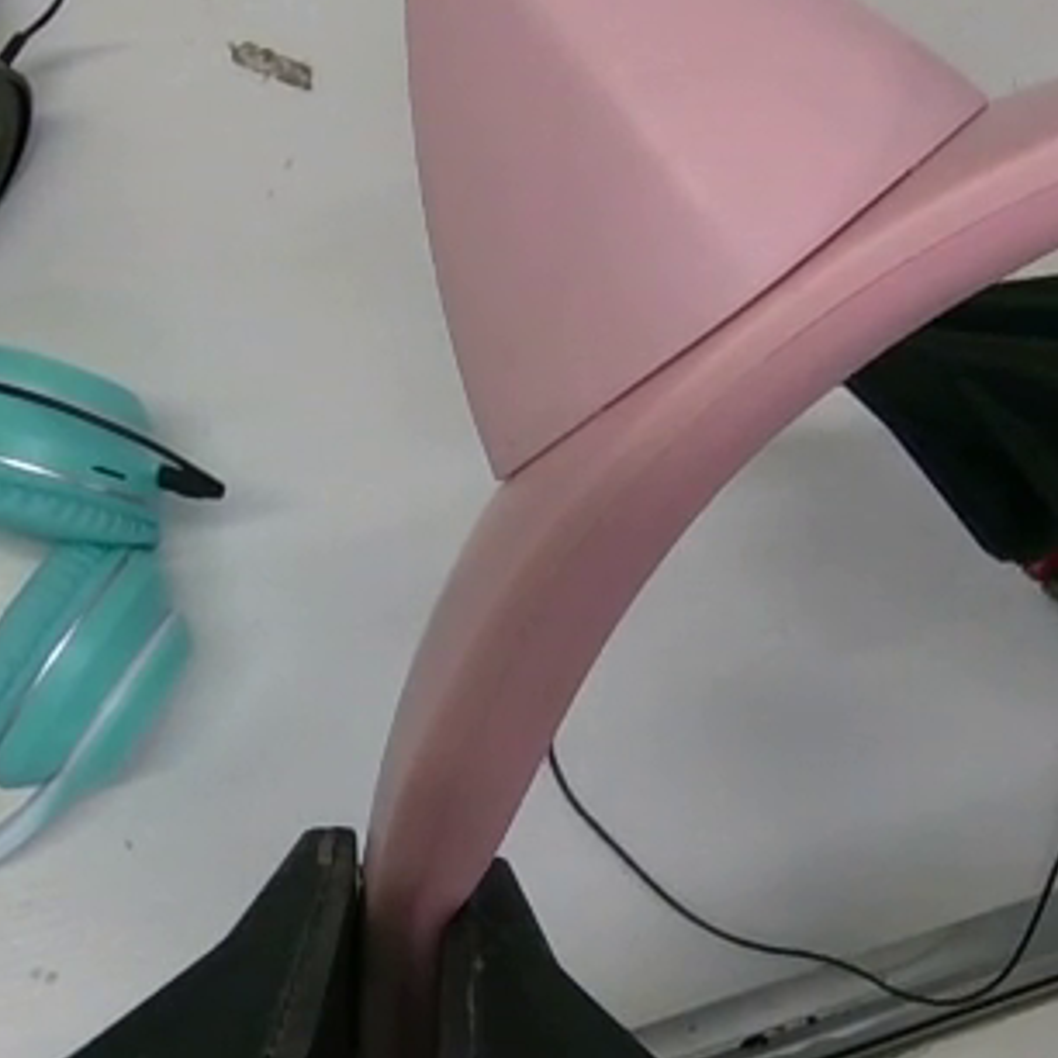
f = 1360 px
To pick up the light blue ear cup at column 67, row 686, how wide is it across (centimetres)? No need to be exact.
5 cm
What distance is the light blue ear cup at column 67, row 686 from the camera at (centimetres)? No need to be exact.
40 cm
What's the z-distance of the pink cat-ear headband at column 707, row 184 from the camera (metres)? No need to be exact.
0.10 m
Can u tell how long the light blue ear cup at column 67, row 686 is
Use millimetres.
85 mm
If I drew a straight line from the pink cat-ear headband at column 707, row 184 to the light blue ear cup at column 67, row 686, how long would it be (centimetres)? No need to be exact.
33 cm
